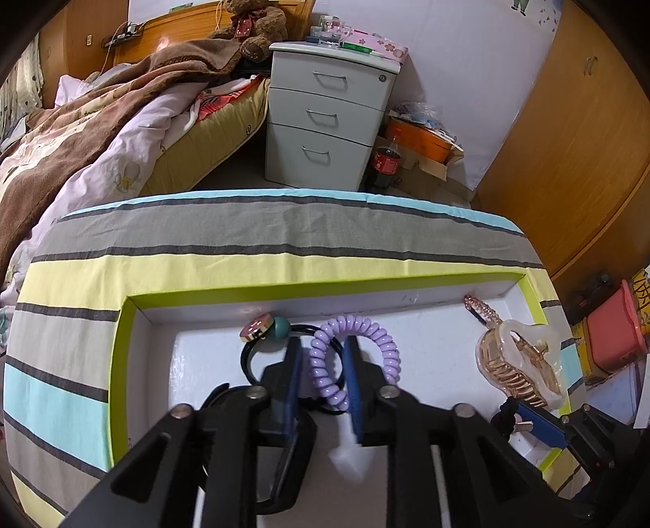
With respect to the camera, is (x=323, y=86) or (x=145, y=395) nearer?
(x=145, y=395)

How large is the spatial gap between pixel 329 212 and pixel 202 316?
0.405 feet

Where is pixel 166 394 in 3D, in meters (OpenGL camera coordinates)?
(-0.081, -0.060, -0.102)

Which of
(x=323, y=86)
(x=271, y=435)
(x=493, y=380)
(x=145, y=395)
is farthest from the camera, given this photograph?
(x=323, y=86)

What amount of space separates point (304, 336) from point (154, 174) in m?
0.521

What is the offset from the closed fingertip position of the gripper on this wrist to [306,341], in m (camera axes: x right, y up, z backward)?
(-0.008, 0.001, -0.002)

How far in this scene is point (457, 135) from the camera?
37.25 inches

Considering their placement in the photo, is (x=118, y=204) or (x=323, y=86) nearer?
(x=118, y=204)

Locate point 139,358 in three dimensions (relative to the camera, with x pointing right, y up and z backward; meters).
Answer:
(-0.094, -0.041, -0.099)

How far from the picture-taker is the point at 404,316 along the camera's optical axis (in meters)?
0.152

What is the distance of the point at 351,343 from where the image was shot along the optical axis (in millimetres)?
113

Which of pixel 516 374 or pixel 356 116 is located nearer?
pixel 516 374

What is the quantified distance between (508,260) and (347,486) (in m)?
0.255

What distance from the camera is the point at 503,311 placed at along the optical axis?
0.566 feet

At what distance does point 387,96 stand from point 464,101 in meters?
0.578

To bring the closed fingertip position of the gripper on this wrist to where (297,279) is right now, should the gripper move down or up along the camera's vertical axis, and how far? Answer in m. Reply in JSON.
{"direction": "up", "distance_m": 0.035}

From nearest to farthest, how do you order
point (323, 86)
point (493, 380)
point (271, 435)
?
point (271, 435) → point (493, 380) → point (323, 86)

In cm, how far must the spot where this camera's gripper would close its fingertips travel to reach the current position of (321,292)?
2.9

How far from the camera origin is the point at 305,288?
0.120m

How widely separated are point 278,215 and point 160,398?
0.146 m

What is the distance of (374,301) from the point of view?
0.142 m

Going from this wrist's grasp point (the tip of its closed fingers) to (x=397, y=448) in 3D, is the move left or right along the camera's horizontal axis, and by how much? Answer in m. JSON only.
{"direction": "right", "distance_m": 0.020}

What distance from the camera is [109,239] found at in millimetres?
145

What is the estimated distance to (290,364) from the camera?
98 millimetres

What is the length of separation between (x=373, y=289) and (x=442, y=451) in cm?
8.9

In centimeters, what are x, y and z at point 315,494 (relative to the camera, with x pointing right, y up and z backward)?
(-0.3, -10.6, -8.9)

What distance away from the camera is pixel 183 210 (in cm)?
17.1
